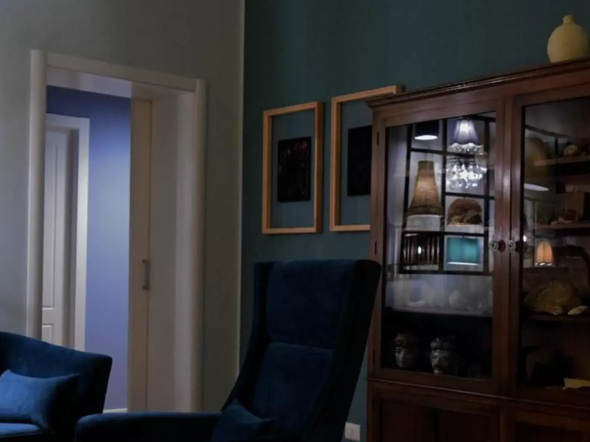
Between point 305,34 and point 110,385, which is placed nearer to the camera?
point 305,34

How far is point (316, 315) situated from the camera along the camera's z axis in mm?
3057

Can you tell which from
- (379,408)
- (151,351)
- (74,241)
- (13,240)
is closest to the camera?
(379,408)

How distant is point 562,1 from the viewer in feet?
12.5

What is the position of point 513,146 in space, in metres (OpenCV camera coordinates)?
(0.81, -0.28, 3.49)

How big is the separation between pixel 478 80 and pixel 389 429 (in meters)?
1.49

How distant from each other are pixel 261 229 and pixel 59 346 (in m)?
1.50

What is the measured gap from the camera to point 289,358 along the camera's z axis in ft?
10.2

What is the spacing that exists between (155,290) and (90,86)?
47.6 inches

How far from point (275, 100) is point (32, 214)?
4.70 ft

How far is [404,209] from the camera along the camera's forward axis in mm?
3990

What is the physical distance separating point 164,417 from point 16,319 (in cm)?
173

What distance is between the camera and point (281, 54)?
5.31m

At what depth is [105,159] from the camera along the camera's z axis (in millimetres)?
6776

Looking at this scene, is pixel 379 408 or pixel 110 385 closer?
pixel 379 408

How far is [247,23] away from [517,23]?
203cm

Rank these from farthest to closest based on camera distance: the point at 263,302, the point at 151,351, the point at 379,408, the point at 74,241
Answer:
1. the point at 74,241
2. the point at 151,351
3. the point at 379,408
4. the point at 263,302

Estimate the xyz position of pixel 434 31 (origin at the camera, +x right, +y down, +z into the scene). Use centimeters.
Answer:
(65, -87, 440)

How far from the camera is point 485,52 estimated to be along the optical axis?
163 inches

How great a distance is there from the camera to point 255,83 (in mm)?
5509

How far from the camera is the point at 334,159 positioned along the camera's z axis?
4.84 metres

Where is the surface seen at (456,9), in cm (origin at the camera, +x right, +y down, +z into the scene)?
(73, -96, 430)
